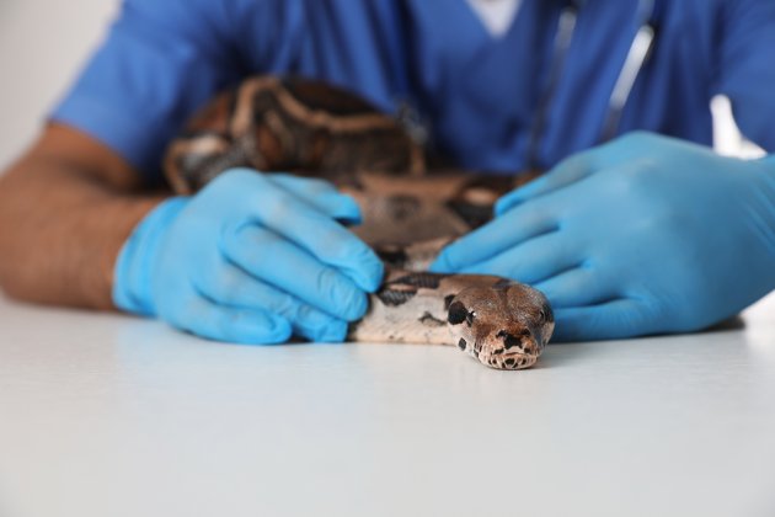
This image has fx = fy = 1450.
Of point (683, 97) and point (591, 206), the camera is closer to point (591, 206).
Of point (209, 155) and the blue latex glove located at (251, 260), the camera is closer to the blue latex glove located at (251, 260).
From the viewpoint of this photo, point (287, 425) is 66.9 centimetres away.
